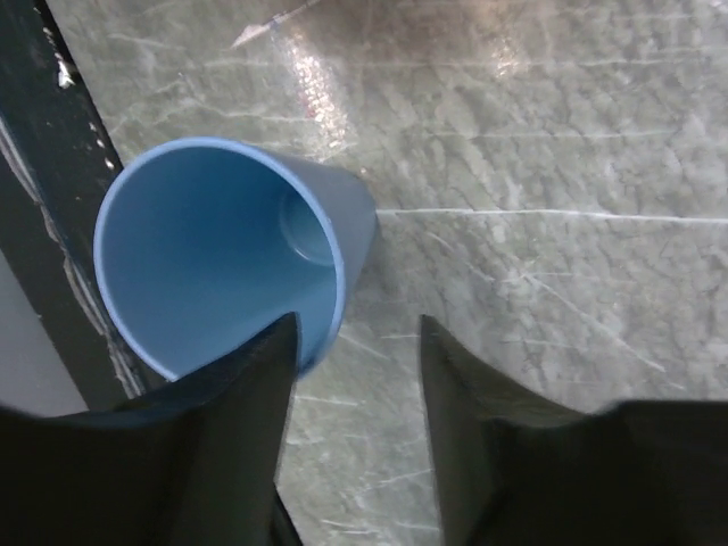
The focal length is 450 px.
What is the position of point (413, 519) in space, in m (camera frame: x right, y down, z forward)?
(0.028, 0.171, 0.306)

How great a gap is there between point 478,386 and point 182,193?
0.13 meters

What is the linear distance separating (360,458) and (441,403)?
229 millimetres

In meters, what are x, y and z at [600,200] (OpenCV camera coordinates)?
(0.119, -0.037, 0.231)

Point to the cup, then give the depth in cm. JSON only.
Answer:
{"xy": [228, 256], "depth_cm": 20.9}

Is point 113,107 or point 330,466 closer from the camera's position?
point 113,107

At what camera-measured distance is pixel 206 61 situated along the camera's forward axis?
258 mm

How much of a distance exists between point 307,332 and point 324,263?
99 mm

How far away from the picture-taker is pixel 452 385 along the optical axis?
88 millimetres

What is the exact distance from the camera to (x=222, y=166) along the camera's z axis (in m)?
0.17

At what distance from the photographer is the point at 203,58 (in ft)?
0.85

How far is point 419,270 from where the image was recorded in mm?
261

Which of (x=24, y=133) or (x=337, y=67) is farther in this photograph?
(x=24, y=133)

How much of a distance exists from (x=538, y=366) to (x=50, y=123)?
0.34 meters

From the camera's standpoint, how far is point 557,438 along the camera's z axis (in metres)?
0.04

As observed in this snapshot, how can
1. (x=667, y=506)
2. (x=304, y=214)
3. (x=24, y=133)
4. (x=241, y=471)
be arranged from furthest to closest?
(x=24, y=133) → (x=304, y=214) → (x=241, y=471) → (x=667, y=506)

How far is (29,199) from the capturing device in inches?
11.91

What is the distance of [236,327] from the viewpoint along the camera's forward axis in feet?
0.62
